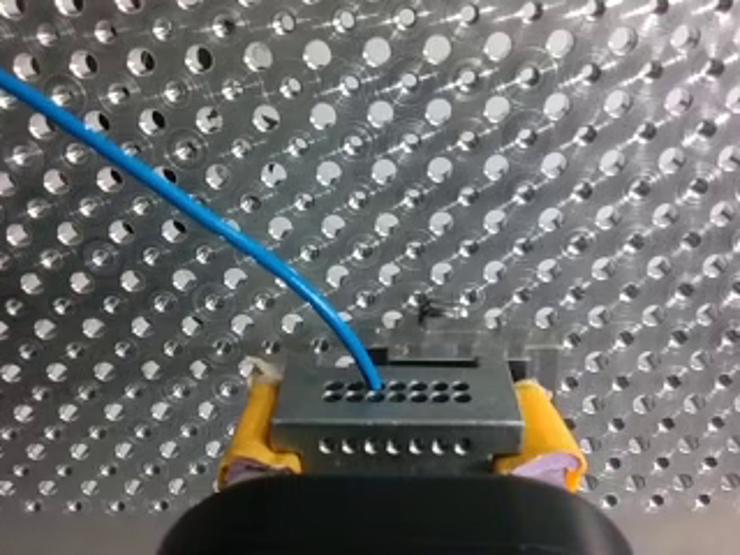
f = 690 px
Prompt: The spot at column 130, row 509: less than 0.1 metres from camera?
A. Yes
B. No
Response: B

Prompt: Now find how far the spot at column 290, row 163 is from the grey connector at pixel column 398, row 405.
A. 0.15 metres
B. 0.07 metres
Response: A

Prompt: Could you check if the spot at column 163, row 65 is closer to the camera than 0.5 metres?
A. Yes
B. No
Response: A

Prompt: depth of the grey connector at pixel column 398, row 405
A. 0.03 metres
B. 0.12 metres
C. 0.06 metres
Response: B

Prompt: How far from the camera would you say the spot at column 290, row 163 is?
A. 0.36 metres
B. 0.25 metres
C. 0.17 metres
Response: B

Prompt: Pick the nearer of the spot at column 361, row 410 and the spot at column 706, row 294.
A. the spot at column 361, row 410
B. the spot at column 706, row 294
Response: A

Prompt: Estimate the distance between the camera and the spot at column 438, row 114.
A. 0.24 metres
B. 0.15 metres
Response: A

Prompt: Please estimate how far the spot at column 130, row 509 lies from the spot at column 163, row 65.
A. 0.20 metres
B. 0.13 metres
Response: A

